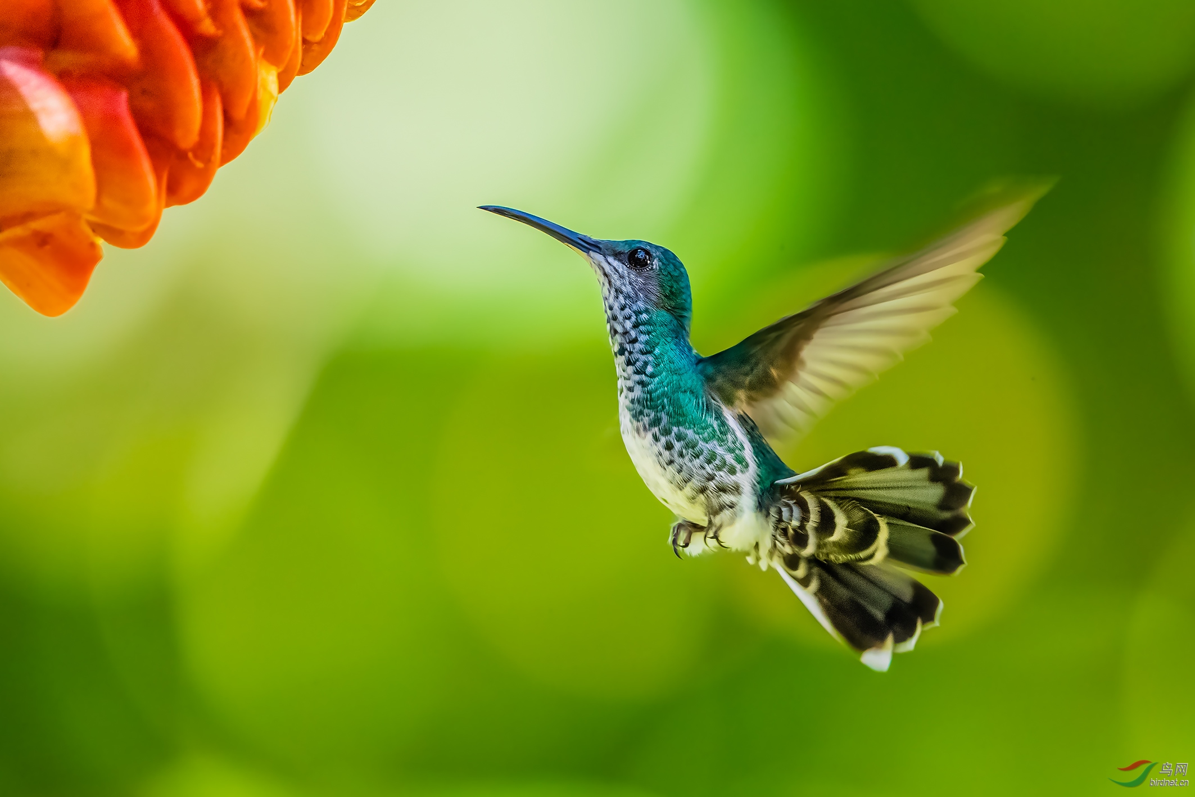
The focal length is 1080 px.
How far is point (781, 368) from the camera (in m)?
0.189
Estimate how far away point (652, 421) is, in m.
0.177
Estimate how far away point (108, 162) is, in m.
0.132
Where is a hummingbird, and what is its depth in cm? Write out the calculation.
Pixel: (772, 406)
Edges: (499, 205), (940, 612)
Size in the image = sqrt((940 - 499)**2 + (612 - 205)**2) = 600 px
Actual size ~ 10.0 cm
Distance = focal length * actual size / size in the image = 1080 * 10.0 / 600 = 18.0 cm
